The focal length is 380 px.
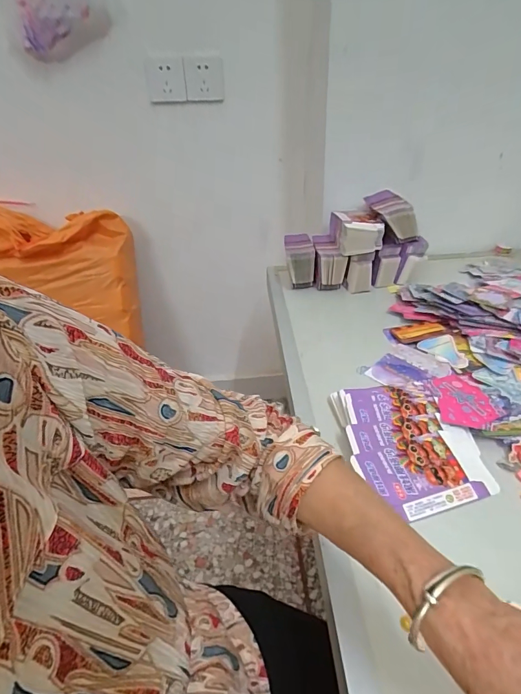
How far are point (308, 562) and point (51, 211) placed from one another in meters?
1.116

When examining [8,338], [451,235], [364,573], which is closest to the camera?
[8,338]

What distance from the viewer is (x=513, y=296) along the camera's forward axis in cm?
69.5

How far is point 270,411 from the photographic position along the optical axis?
1.112ft

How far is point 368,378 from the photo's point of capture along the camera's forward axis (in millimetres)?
597

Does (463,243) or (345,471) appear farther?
(463,243)

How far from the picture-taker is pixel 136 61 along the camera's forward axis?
0.851 metres

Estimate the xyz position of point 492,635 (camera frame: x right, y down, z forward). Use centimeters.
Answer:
(11.3, 14.1, 18.8)

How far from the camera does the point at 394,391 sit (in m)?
0.522

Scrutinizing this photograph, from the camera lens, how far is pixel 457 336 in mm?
636

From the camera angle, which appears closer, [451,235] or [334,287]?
[334,287]

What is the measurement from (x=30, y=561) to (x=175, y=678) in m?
0.139

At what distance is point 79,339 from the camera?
8.15 inches

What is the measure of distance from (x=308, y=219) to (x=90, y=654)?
3.573 ft

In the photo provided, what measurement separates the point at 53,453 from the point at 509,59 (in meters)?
0.863

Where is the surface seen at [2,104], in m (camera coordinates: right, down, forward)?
(-0.576, -0.542, 0.860)

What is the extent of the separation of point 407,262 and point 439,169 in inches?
11.57

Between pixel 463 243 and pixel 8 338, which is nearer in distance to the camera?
pixel 8 338

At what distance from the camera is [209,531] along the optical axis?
106.5 cm

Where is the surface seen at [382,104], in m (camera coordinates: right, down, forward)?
(0.216, -0.429, 0.680)

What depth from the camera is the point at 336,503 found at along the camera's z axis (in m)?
0.273

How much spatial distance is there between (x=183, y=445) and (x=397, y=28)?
0.480m

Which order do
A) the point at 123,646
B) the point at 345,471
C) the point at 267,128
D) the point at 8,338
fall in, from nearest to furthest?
the point at 8,338, the point at 123,646, the point at 345,471, the point at 267,128
